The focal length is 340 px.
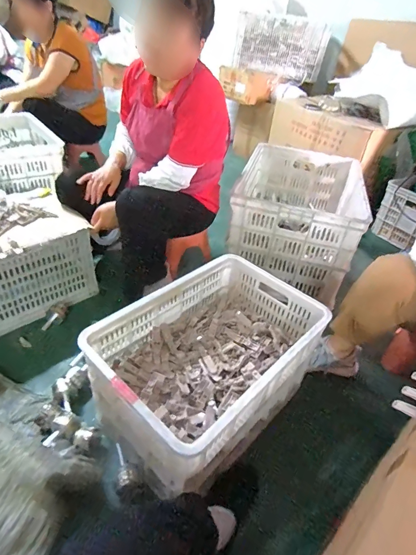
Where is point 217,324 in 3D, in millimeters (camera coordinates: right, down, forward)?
(29, 143, 1033)

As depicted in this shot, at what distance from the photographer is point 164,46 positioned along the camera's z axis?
101.1 centimetres

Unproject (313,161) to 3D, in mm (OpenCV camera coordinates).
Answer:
(520, -573, 1677)

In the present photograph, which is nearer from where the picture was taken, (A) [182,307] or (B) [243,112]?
(A) [182,307]

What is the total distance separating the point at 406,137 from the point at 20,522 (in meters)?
2.240

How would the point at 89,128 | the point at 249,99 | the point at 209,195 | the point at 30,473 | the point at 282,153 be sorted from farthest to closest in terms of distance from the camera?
the point at 249,99 → the point at 89,128 → the point at 282,153 → the point at 209,195 → the point at 30,473

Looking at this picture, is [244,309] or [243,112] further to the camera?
[243,112]

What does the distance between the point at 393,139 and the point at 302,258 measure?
108.6 centimetres

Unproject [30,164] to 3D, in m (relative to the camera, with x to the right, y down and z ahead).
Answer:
(-0.751, -0.478, 1.436)

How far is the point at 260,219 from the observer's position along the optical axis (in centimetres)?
121.9

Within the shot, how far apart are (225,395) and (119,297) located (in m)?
0.640

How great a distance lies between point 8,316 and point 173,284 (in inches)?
23.28

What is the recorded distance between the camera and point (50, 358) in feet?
4.022

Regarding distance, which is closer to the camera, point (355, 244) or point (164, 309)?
point (164, 309)

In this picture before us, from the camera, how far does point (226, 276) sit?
1.082m

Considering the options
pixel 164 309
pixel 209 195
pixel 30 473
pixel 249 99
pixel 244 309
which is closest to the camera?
pixel 30 473

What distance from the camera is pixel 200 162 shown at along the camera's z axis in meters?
1.156

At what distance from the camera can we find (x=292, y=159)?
1.754m

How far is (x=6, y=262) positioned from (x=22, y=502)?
0.647m

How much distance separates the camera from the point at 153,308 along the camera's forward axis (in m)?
0.883

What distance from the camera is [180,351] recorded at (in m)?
0.938

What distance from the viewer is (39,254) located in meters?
1.075

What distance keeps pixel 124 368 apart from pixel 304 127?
1.904 m
